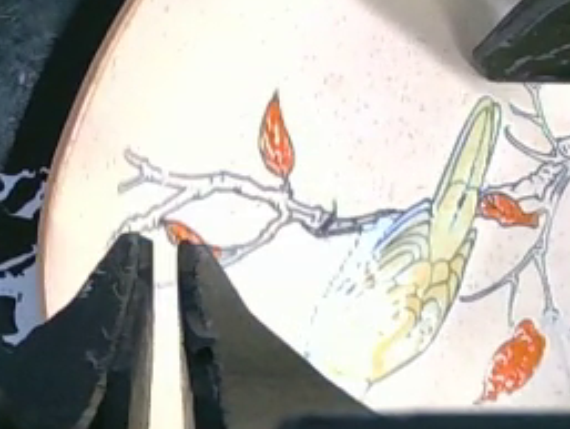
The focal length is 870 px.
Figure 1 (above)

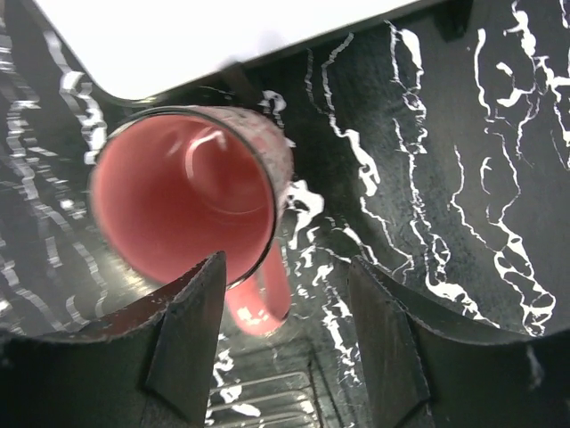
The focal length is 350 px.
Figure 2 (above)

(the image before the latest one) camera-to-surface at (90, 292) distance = 11.5 cm
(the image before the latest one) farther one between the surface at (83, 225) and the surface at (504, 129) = the surface at (504, 129)
